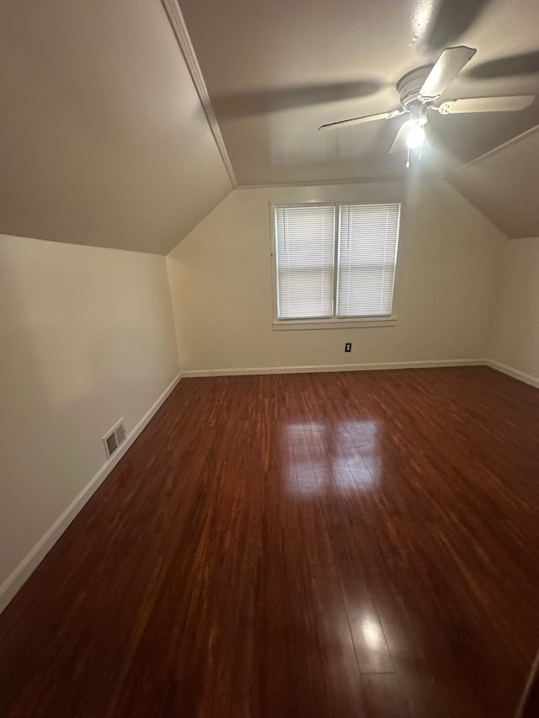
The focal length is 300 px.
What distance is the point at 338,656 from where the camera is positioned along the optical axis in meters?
1.12

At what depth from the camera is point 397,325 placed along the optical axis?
3893mm

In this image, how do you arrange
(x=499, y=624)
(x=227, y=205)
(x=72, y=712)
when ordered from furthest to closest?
(x=227, y=205)
(x=499, y=624)
(x=72, y=712)

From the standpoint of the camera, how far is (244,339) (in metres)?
3.93

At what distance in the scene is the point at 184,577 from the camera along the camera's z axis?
1.43 m

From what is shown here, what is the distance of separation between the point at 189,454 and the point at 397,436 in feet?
5.69

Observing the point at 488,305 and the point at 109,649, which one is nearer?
the point at 109,649

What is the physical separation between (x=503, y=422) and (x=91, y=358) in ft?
11.3

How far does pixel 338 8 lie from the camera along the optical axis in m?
1.16

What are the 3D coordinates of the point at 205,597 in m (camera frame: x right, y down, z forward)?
(-0.29, 1.07, 1.34)

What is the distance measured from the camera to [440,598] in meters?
1.30

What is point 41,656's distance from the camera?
1157 millimetres

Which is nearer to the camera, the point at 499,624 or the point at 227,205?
the point at 499,624

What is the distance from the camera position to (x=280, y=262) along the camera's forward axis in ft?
12.1

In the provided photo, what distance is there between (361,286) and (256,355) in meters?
1.61

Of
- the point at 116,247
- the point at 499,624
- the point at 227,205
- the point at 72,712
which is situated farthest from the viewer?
the point at 227,205

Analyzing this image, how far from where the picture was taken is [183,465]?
2.28 meters

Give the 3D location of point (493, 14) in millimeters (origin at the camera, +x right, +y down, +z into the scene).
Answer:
(906, -1391, 1208)

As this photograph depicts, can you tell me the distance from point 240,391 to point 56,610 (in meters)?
2.42

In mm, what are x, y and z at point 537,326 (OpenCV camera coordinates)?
(2973, -364, 3316)

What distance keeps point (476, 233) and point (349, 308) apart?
1696 millimetres

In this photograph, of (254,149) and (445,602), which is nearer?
(445,602)

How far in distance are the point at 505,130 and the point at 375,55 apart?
1429 mm
